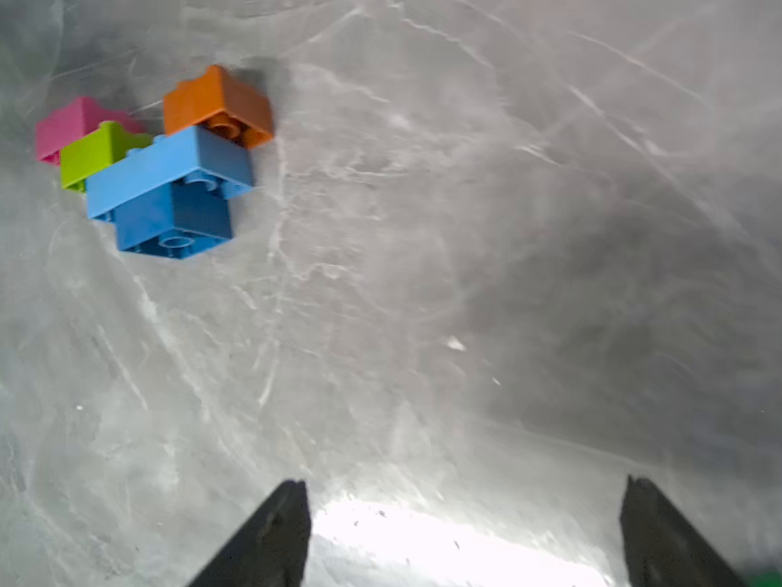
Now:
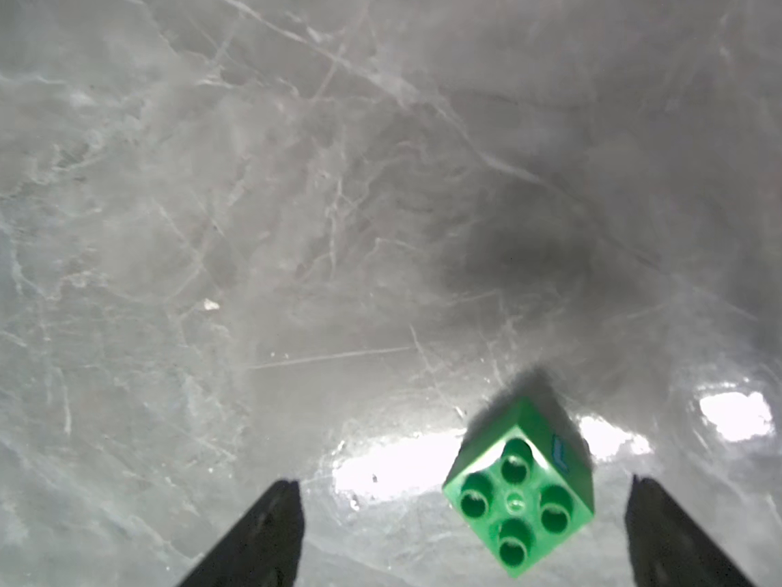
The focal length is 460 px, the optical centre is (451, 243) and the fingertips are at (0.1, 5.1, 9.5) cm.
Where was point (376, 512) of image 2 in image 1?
out of view
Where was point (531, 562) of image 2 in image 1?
out of view
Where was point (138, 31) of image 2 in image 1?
[477, 87]
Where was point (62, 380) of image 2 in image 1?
[276, 354]
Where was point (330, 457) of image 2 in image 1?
[530, 545]
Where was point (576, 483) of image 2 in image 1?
out of view
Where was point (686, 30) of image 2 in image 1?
out of view
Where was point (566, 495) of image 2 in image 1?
out of view
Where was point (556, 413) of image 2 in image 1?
out of view
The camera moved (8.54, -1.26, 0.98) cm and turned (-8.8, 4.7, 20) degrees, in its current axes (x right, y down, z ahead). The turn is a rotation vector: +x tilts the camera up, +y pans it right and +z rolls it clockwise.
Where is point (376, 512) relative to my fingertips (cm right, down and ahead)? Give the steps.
Match in image 1: out of view, so can't triangulate
Depth ≈ 16.2 cm
Right of the camera ≈ -2.7 cm
Down from the camera ≈ 8.9 cm
From the fingertips = (right, down, depth) − fingertips = (-2.7, 8.9, 16.2) − (0.1, 5.1, 9.5) = (-2.8, 3.8, 6.7) cm
Would the fingertips close on that exact spot? no
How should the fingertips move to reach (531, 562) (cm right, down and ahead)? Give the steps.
Match in image 1: out of view, so can't triangulate
Depth ≈ 13.0 cm
Right of the camera ≈ 2.3 cm
Down from the camera ≈ 8.4 cm
From the fingertips = (right, down, depth) − fingertips = (2.3, 8.4, 13.0) − (0.1, 5.1, 9.5) = (2.2, 3.3, 3.5) cm
Would the fingertips close on that exact spot? no
